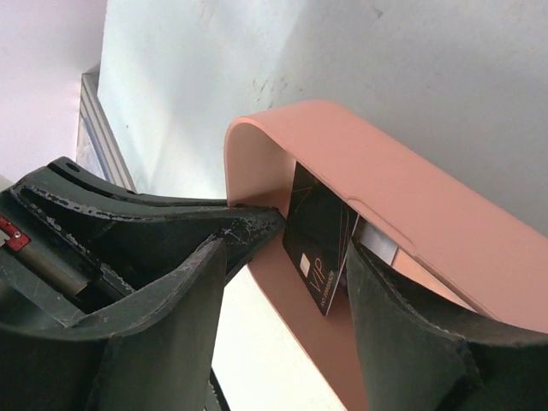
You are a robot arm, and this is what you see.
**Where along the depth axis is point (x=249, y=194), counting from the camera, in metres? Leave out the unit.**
0.194

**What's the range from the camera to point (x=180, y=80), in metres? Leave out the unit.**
0.314

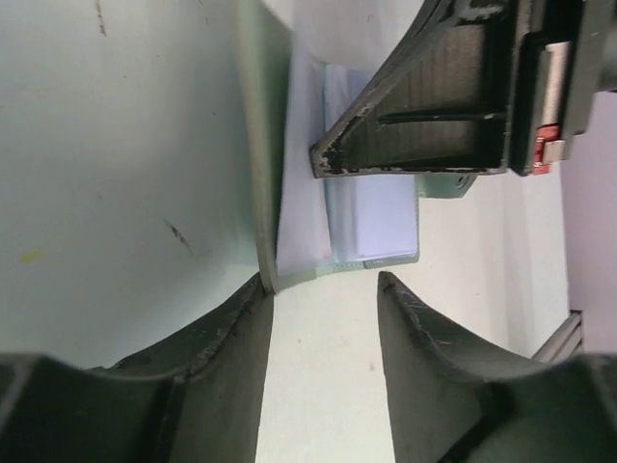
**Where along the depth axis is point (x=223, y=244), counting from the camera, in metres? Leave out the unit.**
0.158

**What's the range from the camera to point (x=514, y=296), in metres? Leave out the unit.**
0.408

